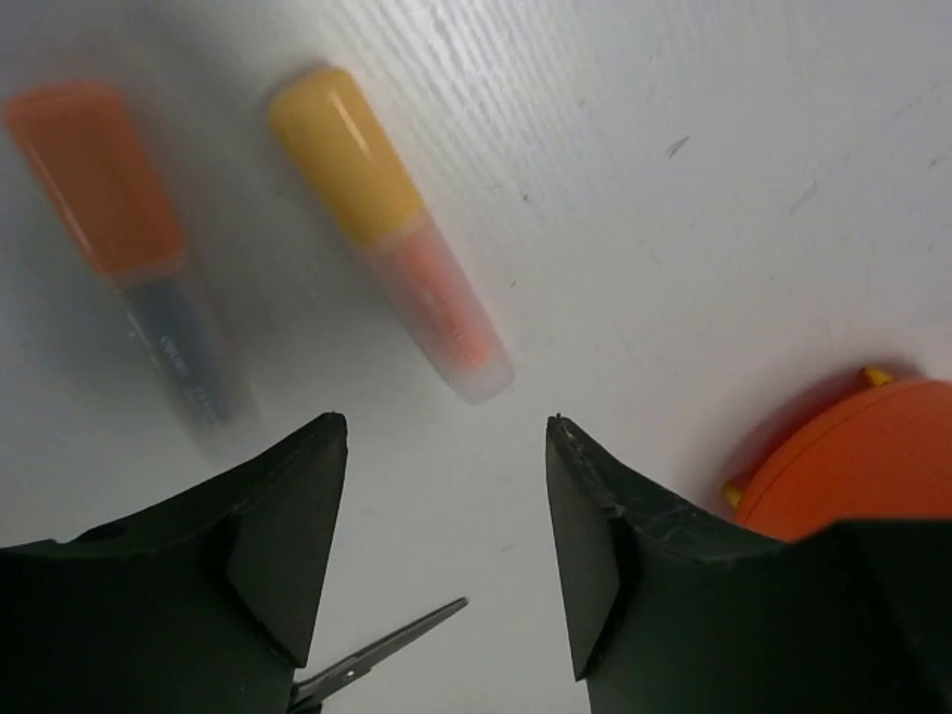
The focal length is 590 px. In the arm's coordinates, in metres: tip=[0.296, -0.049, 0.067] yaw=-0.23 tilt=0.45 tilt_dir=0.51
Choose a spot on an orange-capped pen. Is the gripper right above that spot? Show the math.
Orange-capped pen: at (325, 125)
Spot straight below the gripper: (392, 322)
Error right in the picture: about -0.016 m
Error up in the picture: about 0.066 m
Picture right, in the arm's axes = (cos(yaw), sin(yaw)) = (cos(-0.23), sin(-0.23)) = (0.974, -0.228)
Picture up, in the arm's axes = (-sin(yaw), cos(yaw)) = (0.228, 0.974)
Move = error right * picture right + error up * picture up = -0.016 * (0.974, -0.228) + 0.066 * (0.228, 0.974) = (-0.001, 0.068) m
New position = tip + move = (0.296, -0.049) + (-0.001, 0.068) = (0.295, 0.019) m
Length of the move = sqrt((-0.001)^2 + 0.068^2) = 0.068 m
Lined up (within 0.02 m)? 0.068 >= 0.02, so no
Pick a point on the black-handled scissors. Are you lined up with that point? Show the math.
Black-handled scissors: at (345, 676)
Spot straight below the gripper: (392, 322)
Error right in the picture: about -0.040 m
Error up in the picture: about -0.202 m
Picture right, in the arm's axes = (cos(yaw), sin(yaw)) = (cos(-0.23), sin(-0.23)) = (0.974, -0.228)
Picture up, in the arm's axes = (-sin(yaw), cos(yaw)) = (0.228, 0.974)
Move = error right * picture right + error up * picture up = -0.040 * (0.974, -0.228) + (-0.202) * (0.228, 0.974) = (-0.085, -0.188) m
New position = tip + move = (0.296, -0.049) + (-0.085, -0.188) = (0.211, -0.237) m
Length of the move = sqrt((-0.085)^2 + (-0.188)^2) = 0.206 m
Lined up (within 0.02 m)? 0.206 >= 0.02, so no
